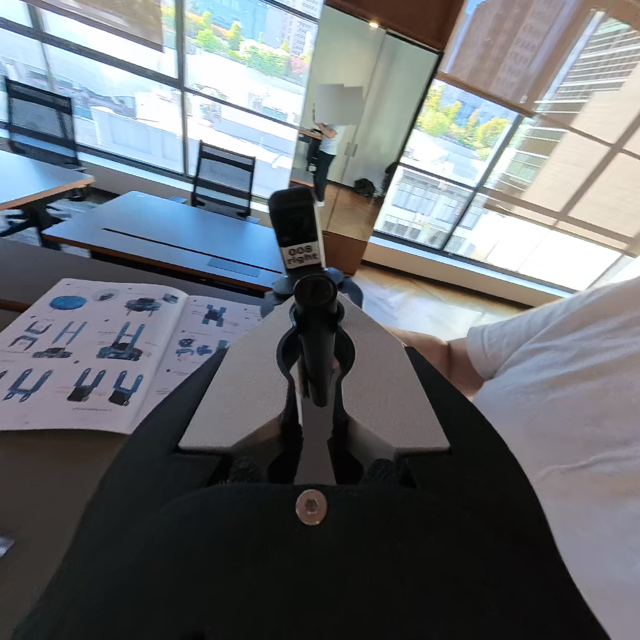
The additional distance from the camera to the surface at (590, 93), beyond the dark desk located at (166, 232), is 1.16 m.
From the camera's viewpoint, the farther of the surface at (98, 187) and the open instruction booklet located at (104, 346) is the surface at (98, 187).
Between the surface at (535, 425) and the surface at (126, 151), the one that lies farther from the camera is the surface at (126, 151).
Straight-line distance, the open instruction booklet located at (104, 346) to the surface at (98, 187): 3.61 m.
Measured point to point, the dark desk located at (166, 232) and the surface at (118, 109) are 2.43 m apart.
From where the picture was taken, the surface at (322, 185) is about 3.03 m away.
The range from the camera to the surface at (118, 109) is 2.75 m.
